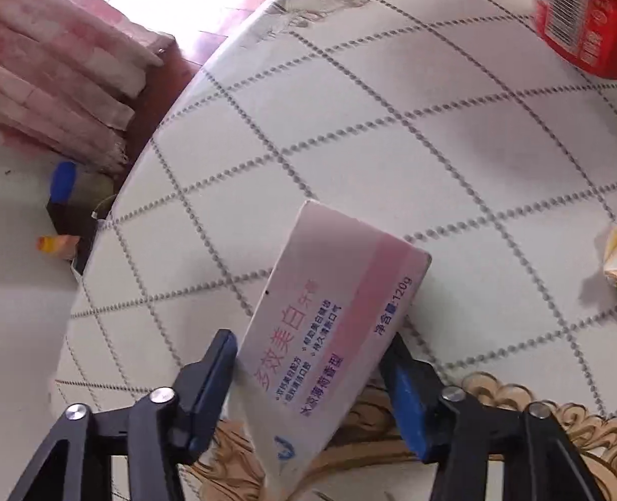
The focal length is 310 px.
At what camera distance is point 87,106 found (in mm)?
697

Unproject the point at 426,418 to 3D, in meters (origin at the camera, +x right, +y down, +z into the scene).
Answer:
(0.028, 0.039, 0.061)

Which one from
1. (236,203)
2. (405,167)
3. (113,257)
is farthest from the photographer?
(113,257)

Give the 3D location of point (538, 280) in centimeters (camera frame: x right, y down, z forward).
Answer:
(8.1, 1.0, 8.7)

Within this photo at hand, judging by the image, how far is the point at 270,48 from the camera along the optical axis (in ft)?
0.435

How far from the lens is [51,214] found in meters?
0.779

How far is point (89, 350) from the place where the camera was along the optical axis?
0.498 ft

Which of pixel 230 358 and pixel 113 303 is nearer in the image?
pixel 230 358

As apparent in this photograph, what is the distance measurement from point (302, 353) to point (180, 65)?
39.03 inches

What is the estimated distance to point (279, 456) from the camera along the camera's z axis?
0.281 feet

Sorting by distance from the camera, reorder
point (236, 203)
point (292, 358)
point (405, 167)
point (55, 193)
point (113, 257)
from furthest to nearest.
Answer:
point (55, 193), point (113, 257), point (236, 203), point (405, 167), point (292, 358)

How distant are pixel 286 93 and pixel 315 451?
0.462 ft

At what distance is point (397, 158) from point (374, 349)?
69 mm

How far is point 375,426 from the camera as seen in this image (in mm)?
97

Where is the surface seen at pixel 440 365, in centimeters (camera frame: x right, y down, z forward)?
(4.6, 4.0, 9.5)

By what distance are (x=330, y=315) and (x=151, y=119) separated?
3.054ft

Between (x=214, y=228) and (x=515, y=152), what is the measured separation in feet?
0.415

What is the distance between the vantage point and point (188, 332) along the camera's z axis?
0.128 m

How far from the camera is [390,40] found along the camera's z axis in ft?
0.369

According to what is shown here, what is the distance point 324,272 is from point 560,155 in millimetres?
104

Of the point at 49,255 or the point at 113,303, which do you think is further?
the point at 49,255

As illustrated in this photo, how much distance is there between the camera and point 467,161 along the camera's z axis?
0.325 feet

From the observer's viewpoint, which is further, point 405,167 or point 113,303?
point 113,303
